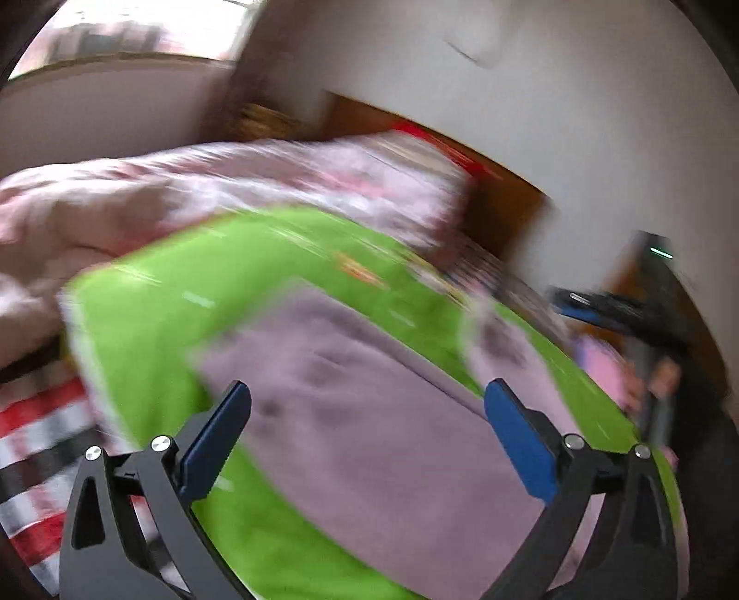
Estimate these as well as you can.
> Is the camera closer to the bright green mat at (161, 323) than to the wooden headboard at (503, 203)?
yes
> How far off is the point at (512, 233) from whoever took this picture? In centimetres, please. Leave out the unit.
140.6
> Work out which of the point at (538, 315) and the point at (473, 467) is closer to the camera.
point at (473, 467)
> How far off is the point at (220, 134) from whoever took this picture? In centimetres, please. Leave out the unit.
142.5
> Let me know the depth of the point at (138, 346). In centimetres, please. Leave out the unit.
17.7
